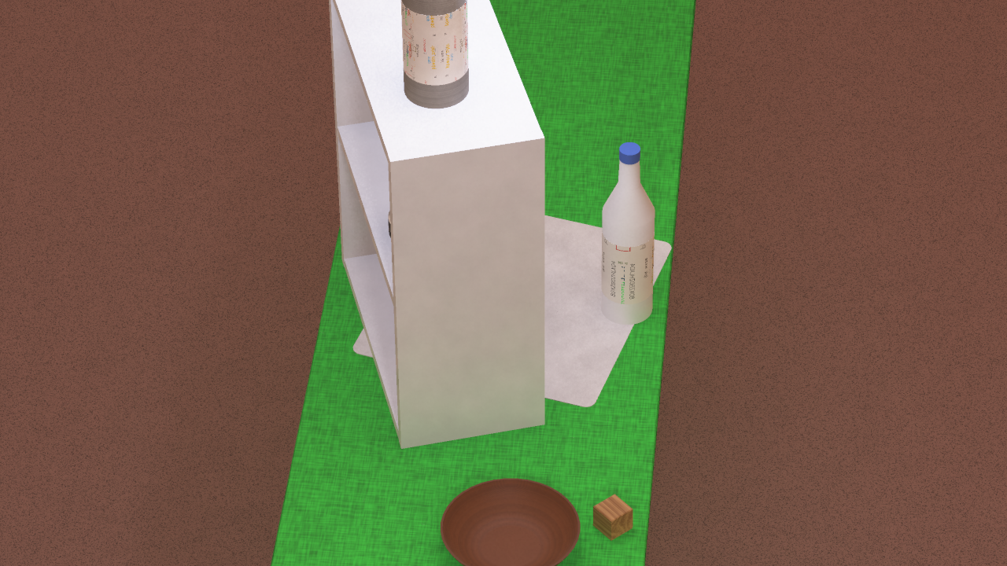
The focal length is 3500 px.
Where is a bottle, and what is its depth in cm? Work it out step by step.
Position in the image: (628, 244)
Edges: (602, 233), (653, 233)
Span in the image = 653 - 602 = 51 px
True span ≈ 7.5 cm
Depth = focal length * true span / span in the image = 3500 * 7.5 / 51 = 514.7 cm
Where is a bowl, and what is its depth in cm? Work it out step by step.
Position in the image: (510, 524)
Edges: (440, 521), (579, 521)
Span in the image = 579 - 440 = 139 px
True span ≈ 18.9 cm
Depth = focal length * true span / span in the image = 3500 * 18.9 / 139 = 475.9 cm
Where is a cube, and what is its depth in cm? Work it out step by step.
Position in the image: (613, 517)
Edges: (595, 527), (629, 507)
Span in the image = sqrt((629 - 595)^2 + (527 - 507)^2) = 39 px
True span ≈ 5.5 cm
Depth = focal length * true span / span in the image = 3500 * 5.5 / 39 = 493.6 cm
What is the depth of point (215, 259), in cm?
633.0
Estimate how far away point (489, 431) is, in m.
4.966
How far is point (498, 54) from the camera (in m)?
4.783
